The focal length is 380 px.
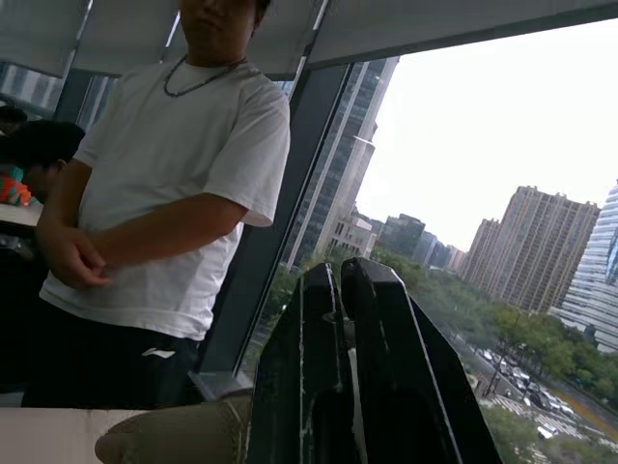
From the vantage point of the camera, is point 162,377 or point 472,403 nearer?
point 472,403

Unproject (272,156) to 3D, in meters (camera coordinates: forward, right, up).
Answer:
(0.772, -0.070, 0.159)

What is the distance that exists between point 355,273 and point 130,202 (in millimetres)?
774

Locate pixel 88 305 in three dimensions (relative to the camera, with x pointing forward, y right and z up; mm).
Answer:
(768, -447, -146)

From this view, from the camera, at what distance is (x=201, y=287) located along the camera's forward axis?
0.810 m

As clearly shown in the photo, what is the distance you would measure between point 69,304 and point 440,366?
2.967 feet

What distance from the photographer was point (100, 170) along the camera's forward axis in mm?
822

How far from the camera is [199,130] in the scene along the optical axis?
30.51 inches

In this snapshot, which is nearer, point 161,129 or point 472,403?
point 472,403

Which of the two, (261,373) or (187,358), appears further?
(187,358)

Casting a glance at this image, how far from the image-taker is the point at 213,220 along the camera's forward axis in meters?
0.724

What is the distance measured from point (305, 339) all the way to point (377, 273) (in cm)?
2.7

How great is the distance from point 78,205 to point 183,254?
25.9cm

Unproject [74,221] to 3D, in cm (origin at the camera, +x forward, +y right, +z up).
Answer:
(78.9, -48.8, 2.6)

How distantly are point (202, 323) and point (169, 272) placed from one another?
0.464ft

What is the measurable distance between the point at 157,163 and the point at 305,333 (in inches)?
31.03

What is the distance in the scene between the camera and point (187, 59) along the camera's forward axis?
2.743 ft

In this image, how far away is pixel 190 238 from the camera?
723 mm

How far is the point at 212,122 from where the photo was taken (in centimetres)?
77.4

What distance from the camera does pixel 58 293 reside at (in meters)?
0.811

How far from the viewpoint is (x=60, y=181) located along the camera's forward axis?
32.98 inches
